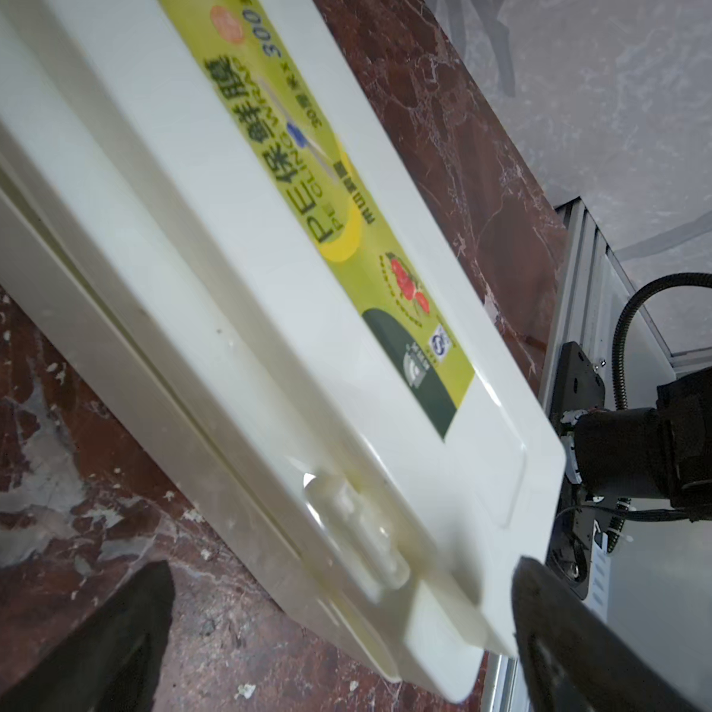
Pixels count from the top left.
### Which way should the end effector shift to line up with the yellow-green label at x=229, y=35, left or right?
Left.

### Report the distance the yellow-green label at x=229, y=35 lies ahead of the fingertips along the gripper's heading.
5.7 centimeters.

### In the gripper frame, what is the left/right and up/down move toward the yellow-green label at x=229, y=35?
Left by 2.7 centimeters, then up by 10.9 centimeters.

